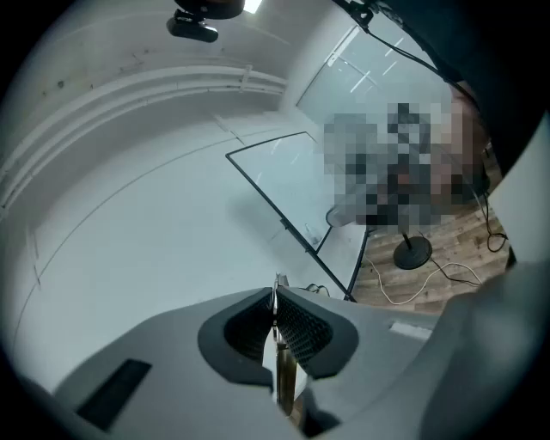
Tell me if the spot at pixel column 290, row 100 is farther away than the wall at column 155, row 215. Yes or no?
yes

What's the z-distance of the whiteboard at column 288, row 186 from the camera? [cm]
97.3

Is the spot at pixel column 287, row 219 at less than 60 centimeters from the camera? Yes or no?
no

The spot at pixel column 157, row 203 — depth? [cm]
78.9

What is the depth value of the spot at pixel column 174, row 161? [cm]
95.8

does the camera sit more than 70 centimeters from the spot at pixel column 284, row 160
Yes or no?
yes

